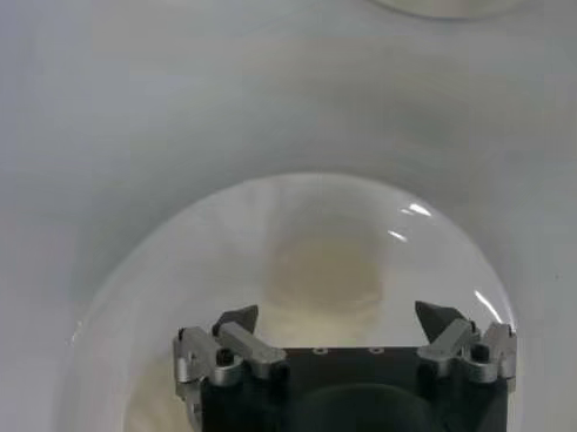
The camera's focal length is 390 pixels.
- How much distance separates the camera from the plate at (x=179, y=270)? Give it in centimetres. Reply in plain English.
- Looks like 25.2 cm.
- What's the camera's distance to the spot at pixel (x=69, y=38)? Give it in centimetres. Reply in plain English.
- 25.4 cm.
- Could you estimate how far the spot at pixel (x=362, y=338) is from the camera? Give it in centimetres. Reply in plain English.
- Somewhere near 26.9 cm.
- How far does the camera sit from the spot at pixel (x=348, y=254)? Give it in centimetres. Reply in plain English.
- The camera is 26.5 cm from the spot at pixel (x=348, y=254).
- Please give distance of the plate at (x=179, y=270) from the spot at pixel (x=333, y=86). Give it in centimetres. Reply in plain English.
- Looks like 16.2 cm.
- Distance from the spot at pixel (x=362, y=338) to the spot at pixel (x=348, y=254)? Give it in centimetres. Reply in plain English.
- Approximately 6.2 cm.
